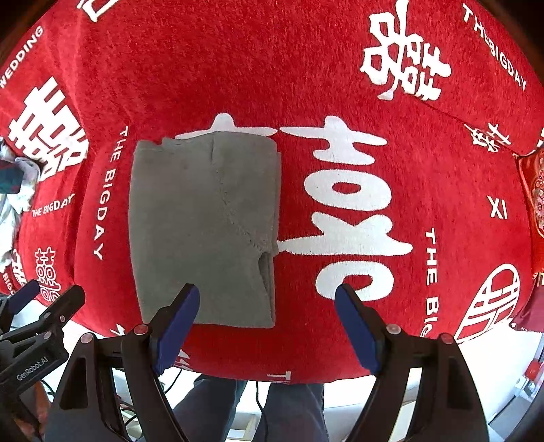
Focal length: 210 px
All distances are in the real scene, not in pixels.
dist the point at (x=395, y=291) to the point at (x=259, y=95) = 38.7 centimeters.
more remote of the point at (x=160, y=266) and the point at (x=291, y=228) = The point at (x=291, y=228).
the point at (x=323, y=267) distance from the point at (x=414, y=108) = 36.3 centimeters.
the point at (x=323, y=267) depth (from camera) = 27.8 centimeters.
